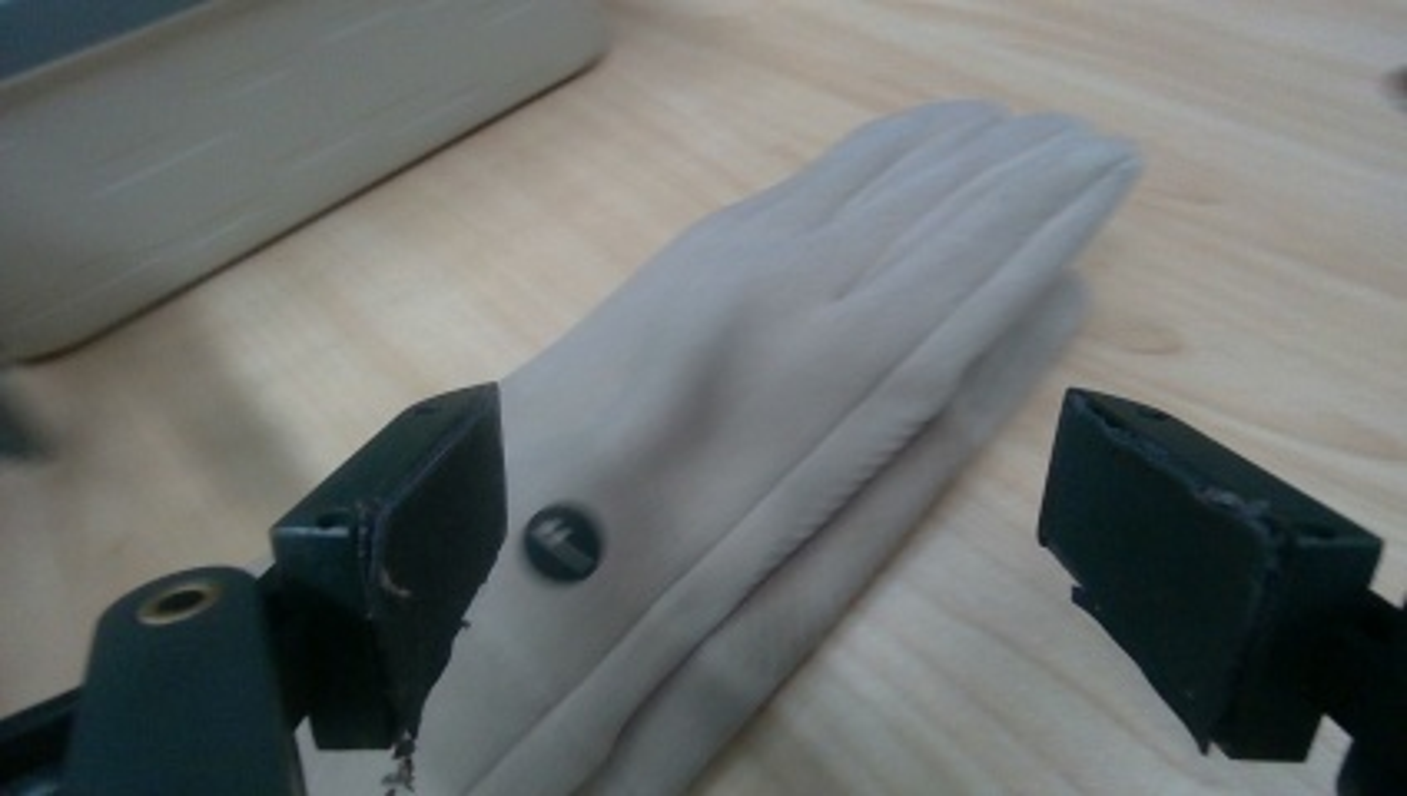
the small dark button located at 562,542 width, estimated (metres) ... 0.013
